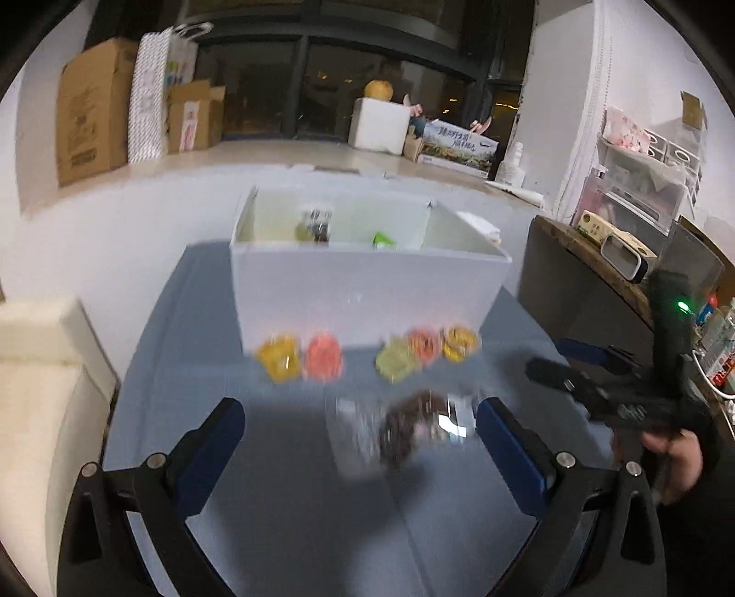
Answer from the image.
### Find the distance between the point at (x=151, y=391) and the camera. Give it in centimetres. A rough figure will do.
21

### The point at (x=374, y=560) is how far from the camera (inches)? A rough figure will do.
6

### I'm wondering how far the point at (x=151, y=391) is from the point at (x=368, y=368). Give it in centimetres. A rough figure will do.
22

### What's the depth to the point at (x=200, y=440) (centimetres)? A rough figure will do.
7

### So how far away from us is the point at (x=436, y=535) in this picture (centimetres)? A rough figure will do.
16

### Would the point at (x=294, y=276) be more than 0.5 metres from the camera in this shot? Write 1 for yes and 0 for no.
0

